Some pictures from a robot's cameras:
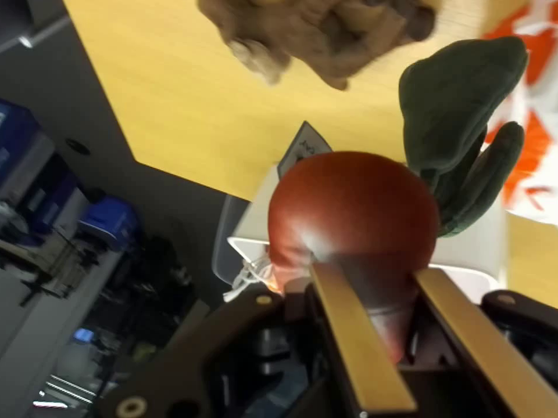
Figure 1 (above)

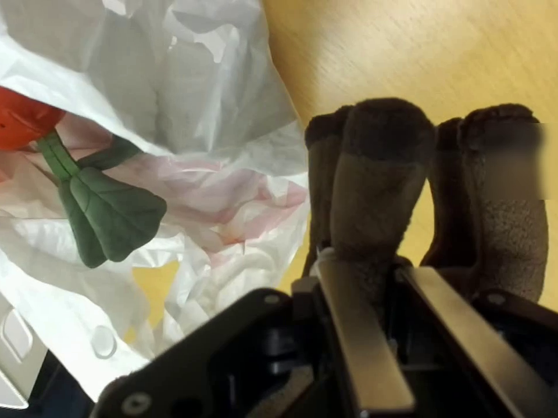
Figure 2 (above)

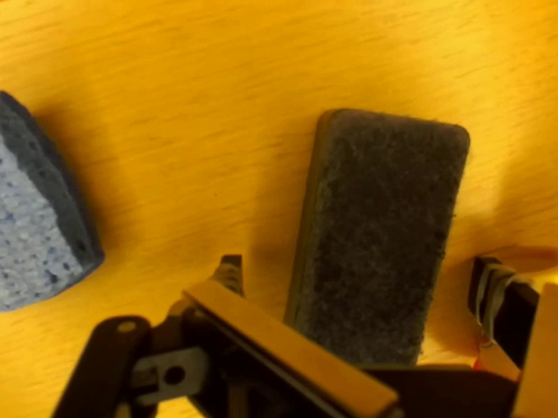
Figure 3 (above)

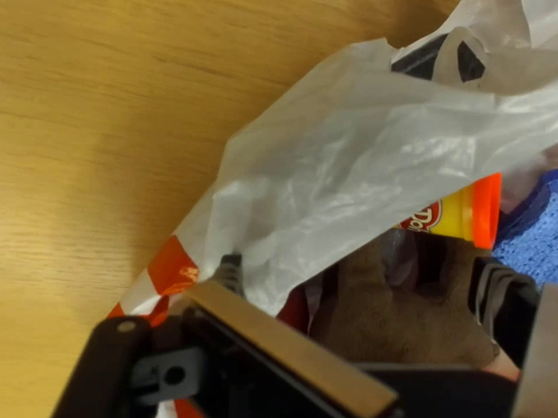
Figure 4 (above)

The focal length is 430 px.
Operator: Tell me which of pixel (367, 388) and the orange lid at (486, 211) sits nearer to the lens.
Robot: pixel (367, 388)
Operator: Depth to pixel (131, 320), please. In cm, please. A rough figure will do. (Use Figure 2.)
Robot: about 36 cm
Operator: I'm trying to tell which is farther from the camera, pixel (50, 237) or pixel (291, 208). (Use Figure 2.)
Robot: pixel (291, 208)
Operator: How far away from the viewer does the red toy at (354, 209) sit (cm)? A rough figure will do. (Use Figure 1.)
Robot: about 13 cm
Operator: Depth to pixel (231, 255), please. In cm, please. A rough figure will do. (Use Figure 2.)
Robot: about 43 cm
